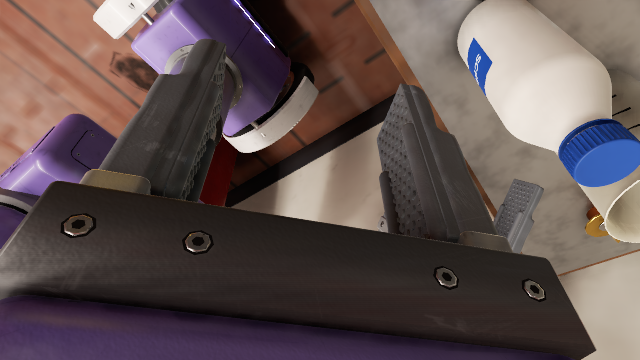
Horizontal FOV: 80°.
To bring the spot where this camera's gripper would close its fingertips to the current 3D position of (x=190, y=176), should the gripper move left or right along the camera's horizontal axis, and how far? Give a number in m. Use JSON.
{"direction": "left", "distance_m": 0.031}

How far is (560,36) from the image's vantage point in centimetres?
27.6

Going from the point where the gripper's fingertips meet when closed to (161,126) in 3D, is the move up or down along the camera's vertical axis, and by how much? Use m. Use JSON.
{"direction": "down", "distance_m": 0.020}

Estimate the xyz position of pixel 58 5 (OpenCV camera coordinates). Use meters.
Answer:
(-0.833, -0.556, 1.214)

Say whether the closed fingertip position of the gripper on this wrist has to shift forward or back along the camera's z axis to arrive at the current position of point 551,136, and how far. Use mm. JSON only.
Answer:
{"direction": "forward", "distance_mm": 103}

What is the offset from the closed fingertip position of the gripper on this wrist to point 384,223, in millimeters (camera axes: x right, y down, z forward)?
(58, 69, 168)

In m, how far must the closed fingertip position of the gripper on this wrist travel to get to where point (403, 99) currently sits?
0.037

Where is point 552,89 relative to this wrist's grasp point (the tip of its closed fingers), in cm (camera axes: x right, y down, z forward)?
(15.7, -2.6, 10.1)

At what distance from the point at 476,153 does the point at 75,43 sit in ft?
4.543

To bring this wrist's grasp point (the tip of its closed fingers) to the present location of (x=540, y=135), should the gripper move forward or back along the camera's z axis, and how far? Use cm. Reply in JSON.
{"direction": "forward", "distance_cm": 11.1}

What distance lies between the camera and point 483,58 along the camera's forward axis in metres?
0.316

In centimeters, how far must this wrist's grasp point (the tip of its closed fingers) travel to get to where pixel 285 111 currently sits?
96.6

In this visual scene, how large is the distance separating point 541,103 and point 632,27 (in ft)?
0.720

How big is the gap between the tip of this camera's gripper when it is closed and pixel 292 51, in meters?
1.245

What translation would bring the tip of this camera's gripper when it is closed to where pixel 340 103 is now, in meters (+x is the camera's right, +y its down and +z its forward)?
(0.083, -0.260, 1.312)

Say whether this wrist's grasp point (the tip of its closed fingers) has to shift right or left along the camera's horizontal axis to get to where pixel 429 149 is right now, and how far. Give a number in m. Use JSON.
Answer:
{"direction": "right", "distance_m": 0.038}

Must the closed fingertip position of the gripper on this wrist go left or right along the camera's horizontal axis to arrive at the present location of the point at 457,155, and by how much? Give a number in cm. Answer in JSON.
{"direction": "right", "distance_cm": 4.6}

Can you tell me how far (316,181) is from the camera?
140.0cm

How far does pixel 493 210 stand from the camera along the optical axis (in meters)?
0.551

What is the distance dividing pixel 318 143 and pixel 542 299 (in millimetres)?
1492
